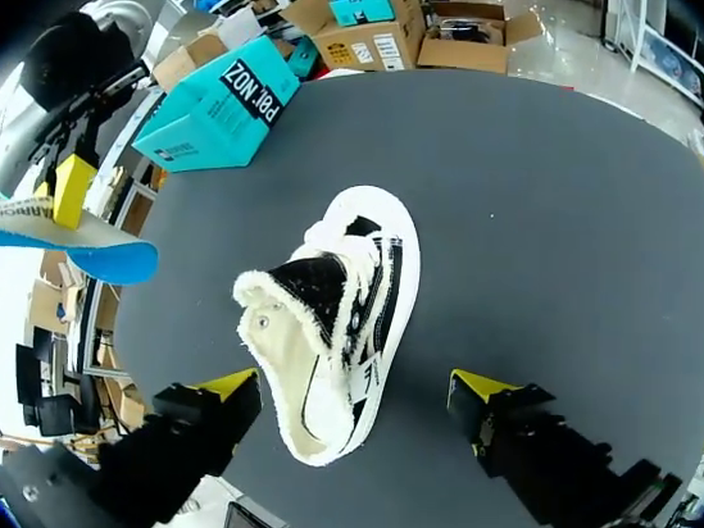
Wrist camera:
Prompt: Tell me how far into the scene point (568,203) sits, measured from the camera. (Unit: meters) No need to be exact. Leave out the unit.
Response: 0.21

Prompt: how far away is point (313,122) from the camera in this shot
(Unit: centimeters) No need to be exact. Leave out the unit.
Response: 39

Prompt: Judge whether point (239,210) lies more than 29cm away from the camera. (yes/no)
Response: yes

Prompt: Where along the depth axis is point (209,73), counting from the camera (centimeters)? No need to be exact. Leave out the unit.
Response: 43

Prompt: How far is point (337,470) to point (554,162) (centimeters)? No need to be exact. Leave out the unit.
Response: 41

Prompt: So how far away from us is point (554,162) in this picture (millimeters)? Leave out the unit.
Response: 232

